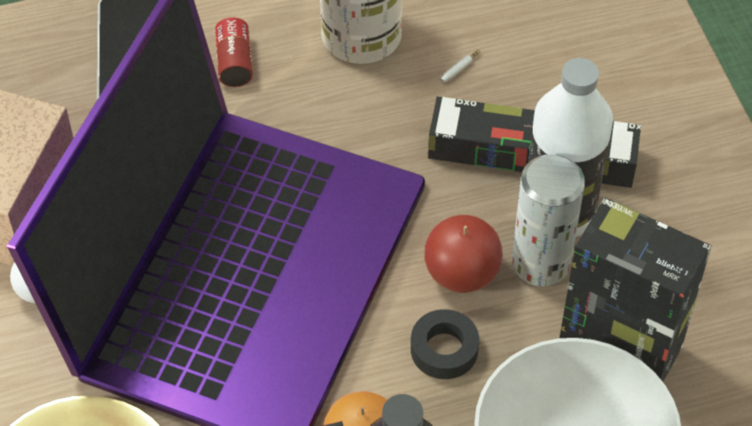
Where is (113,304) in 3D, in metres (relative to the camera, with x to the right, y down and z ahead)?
(-0.229, 0.080, 1.517)

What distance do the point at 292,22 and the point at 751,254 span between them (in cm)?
50.3

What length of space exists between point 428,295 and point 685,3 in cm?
43.2

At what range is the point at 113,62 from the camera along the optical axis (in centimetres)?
168.9

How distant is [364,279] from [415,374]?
10.1 cm

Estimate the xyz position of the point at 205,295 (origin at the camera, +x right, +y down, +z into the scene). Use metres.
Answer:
(-0.150, 0.072, 1.534)

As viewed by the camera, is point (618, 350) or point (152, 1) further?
point (152, 1)

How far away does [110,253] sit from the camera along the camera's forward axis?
4.890 feet

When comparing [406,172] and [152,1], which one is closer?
[406,172]

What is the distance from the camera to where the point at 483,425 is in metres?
1.427

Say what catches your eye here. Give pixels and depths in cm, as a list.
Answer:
- can (547, 219): 146.3 cm
- laptop (206, 243): 156.6 cm

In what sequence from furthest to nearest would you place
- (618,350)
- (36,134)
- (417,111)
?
(417,111) > (36,134) > (618,350)

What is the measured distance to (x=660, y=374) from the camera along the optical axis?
4.801 feet

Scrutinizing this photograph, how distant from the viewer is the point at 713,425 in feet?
4.843

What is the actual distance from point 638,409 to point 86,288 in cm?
47.3

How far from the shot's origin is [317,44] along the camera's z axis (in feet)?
5.618

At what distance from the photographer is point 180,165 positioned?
1.580 m

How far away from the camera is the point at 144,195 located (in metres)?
1.527
